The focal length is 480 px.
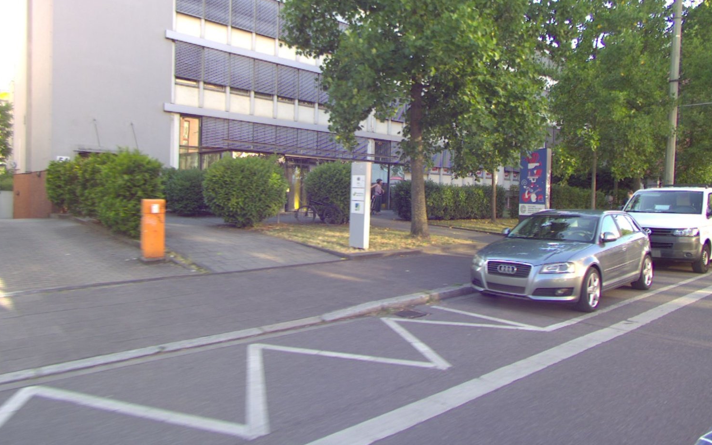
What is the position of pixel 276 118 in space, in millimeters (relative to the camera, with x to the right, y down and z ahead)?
(-4411, -5547, 25818)

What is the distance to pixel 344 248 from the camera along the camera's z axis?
37.6 ft

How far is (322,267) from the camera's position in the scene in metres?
9.26

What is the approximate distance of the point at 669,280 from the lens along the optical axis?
9471mm

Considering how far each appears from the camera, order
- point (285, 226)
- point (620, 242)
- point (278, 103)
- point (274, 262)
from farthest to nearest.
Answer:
point (278, 103), point (285, 226), point (274, 262), point (620, 242)

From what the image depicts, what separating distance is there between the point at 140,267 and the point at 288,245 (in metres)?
3.64

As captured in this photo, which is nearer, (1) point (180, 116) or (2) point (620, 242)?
(2) point (620, 242)

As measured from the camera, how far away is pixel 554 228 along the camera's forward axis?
29.9ft

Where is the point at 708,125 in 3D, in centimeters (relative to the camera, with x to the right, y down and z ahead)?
(2105, -562, 2924)

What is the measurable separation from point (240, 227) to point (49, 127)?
36.4 feet

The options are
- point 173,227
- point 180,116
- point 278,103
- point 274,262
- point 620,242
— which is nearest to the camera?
point 620,242

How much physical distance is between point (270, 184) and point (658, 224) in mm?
9812

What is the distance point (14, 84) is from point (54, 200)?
15.7 metres

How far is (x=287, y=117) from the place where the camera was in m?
26.7

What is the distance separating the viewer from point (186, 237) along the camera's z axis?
1153 centimetres

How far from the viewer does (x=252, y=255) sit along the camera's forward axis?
32.3ft

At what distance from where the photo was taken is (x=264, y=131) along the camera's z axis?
83.6 feet

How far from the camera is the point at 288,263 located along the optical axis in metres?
9.42

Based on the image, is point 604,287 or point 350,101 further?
point 350,101

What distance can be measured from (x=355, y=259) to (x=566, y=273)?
14.8 ft

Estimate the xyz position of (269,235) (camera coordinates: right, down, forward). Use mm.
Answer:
(-2325, 334, 12732)

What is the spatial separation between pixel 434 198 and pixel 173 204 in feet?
34.9

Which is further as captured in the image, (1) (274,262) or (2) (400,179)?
(2) (400,179)
